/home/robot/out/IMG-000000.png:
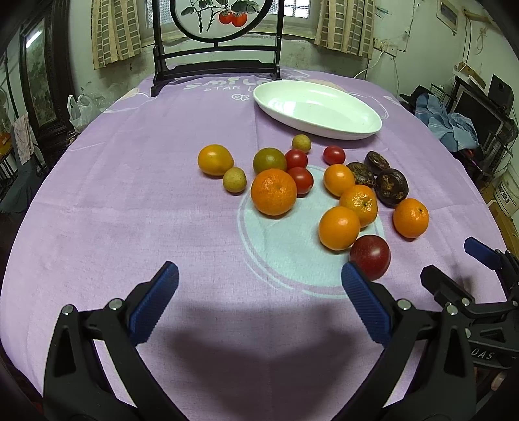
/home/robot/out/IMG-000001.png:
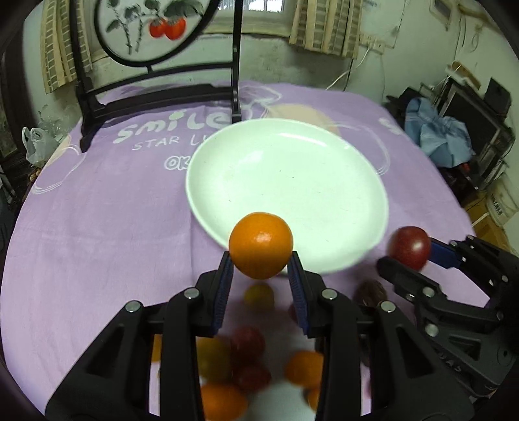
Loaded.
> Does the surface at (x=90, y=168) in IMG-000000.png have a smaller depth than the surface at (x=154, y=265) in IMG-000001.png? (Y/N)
N
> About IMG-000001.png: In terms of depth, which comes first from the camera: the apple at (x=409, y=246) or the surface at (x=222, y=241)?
the apple at (x=409, y=246)
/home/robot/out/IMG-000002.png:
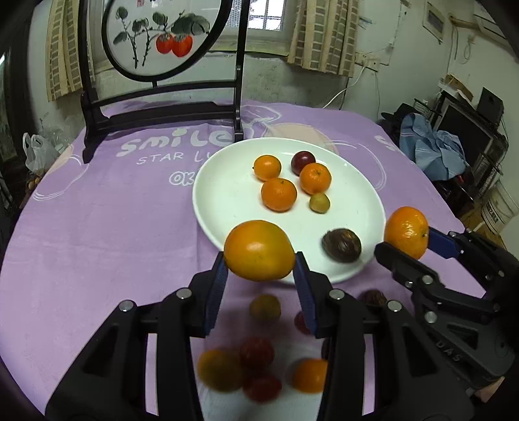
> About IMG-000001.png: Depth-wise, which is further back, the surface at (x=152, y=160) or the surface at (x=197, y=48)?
the surface at (x=197, y=48)
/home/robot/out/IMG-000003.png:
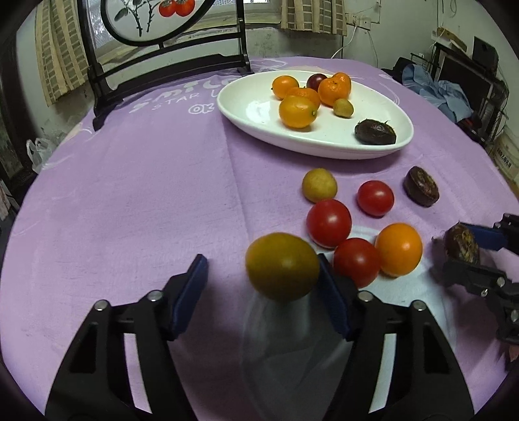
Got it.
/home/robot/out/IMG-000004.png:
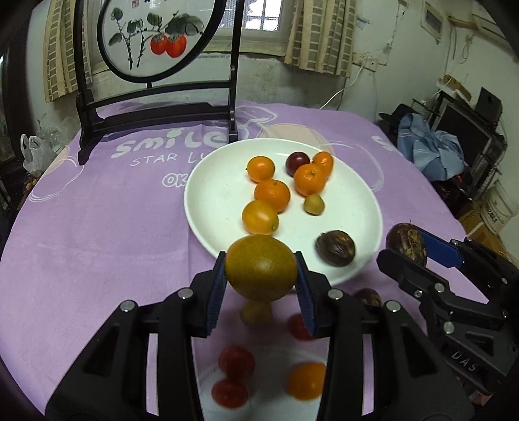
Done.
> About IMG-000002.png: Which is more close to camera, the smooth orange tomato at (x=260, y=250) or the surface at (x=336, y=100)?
the smooth orange tomato at (x=260, y=250)
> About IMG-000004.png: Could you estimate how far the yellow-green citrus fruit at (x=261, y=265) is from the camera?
9.3 centimeters
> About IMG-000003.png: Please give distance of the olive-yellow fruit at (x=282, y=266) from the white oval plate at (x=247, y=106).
22.5 centimeters
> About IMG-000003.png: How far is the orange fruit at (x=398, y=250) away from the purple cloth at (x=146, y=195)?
19.8 centimeters
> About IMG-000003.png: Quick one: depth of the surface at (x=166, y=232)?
13.6 centimeters
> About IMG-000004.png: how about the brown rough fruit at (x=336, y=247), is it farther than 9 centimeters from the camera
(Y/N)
Y
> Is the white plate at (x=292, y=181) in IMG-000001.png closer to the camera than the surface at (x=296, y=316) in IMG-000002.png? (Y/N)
N
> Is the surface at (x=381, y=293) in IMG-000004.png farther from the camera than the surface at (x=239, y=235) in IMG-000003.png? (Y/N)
Y
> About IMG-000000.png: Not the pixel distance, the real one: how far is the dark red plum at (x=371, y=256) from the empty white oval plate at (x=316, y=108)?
33.5 centimeters
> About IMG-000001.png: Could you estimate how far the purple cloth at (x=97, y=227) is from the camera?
19.3 centimeters
